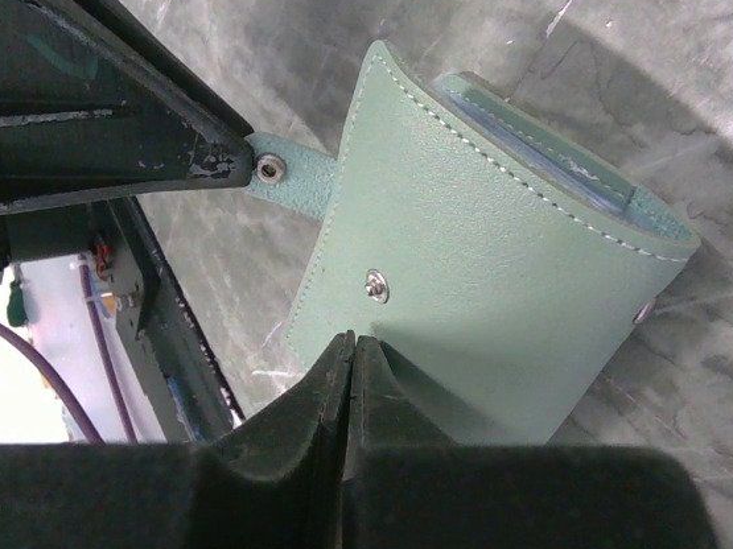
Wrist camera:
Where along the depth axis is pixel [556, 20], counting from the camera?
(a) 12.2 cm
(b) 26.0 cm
a
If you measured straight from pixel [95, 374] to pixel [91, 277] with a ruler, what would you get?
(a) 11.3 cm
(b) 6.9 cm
a
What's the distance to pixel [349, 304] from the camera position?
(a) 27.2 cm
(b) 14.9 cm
b
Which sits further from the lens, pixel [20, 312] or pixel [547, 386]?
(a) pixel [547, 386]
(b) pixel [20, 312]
b
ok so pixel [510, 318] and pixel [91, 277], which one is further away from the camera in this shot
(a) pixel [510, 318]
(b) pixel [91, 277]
b
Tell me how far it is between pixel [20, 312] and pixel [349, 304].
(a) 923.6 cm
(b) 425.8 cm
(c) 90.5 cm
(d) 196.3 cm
c
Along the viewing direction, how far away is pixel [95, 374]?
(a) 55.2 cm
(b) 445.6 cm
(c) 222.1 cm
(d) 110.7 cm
a
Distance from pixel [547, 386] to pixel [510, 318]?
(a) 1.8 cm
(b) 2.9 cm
a
